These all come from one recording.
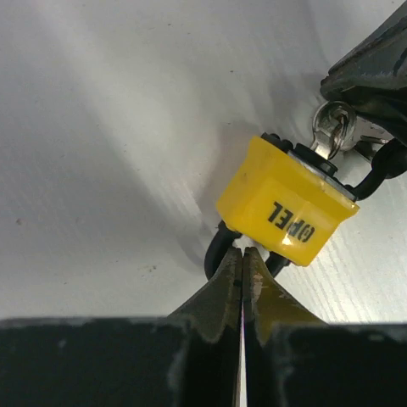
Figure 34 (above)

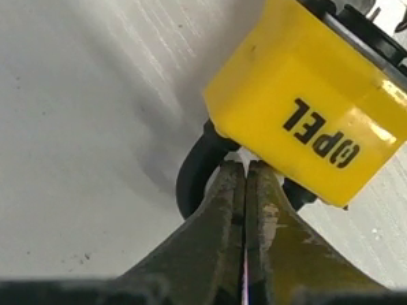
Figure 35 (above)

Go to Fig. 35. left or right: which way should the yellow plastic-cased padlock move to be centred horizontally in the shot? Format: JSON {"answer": "left"}
